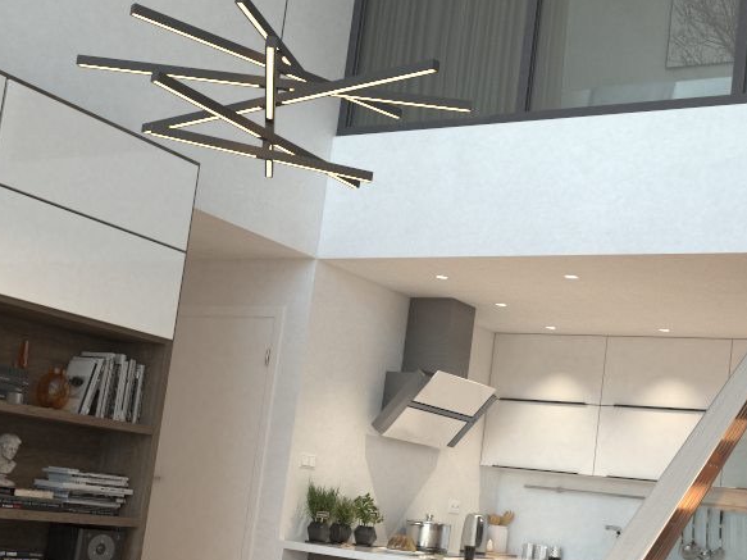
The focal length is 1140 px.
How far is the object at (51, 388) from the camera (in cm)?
455.4
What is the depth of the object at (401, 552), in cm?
615.2
